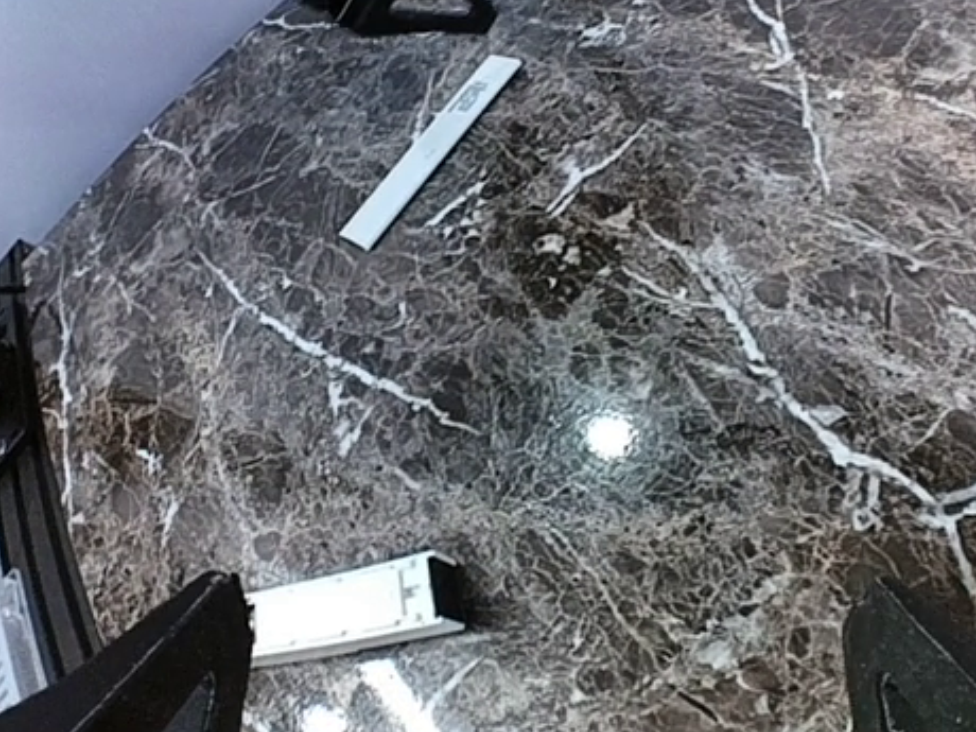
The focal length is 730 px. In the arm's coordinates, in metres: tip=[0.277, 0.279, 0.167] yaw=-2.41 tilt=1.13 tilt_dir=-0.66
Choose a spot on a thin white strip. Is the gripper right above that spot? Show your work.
Thin white strip: pixel (491, 77)
Going straight down, the gripper lands at: (720, 683)
Offset right in the picture ≈ -0.098 m
Offset up in the picture ≈ 0.343 m
Picture right, in the arm's axes = (cos(yaw), sin(yaw)) = (cos(-2.41), sin(-2.41)) = (-0.744, -0.668)
Picture up, in the arm's axes = (-sin(yaw), cos(yaw)) = (0.668, -0.744)
Move = offset right * picture right + offset up * picture up = -0.098 * (-0.744, -0.668) + 0.343 * (0.668, -0.744) = (0.302, -0.190) m
Target = tip + move = (0.277, 0.279) + (0.302, -0.190) = (0.579, 0.089) m
Length of the move = sqrt(0.302^2 + (-0.190)^2) = 0.357 m
Lined up (within 0.02 m)? 0.357 >= 0.02, so no
